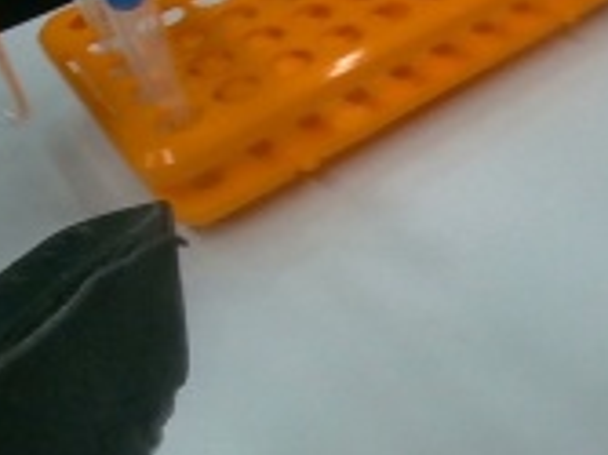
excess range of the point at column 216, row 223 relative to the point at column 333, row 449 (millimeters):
78
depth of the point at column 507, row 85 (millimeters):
333
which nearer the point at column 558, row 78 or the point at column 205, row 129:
point at column 205, row 129
